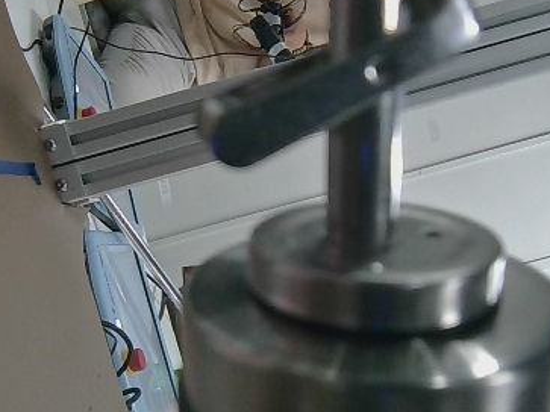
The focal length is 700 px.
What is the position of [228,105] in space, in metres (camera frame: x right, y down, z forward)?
(-0.013, -0.027, 0.194)

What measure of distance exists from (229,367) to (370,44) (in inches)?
3.91

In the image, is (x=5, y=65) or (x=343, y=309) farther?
(x=5, y=65)

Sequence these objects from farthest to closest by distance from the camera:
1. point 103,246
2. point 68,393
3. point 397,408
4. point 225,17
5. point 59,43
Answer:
point 225,17 > point 59,43 > point 103,246 > point 68,393 > point 397,408

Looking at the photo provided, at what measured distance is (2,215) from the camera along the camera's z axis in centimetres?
46.2

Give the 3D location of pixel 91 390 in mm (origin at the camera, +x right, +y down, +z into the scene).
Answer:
(-141, 141, 529)

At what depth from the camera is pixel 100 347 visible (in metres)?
0.573

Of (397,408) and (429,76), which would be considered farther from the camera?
(429,76)

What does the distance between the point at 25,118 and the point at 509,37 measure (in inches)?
14.90

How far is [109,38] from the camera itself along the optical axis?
1531 millimetres

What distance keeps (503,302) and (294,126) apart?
98 millimetres

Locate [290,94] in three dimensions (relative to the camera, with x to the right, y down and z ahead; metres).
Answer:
(0.004, -0.030, 0.191)

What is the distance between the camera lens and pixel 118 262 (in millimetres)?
958

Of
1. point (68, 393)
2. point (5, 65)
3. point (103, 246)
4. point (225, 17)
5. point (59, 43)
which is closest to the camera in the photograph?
point (68, 393)

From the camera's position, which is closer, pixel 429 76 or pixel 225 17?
pixel 429 76

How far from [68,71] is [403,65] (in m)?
0.848

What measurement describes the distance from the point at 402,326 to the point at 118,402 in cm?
43.5

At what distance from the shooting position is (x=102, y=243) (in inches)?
35.79

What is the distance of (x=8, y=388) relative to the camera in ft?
1.324

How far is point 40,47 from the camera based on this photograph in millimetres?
982

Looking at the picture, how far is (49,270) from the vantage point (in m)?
0.513

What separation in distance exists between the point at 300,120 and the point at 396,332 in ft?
0.215

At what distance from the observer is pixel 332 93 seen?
193 millimetres
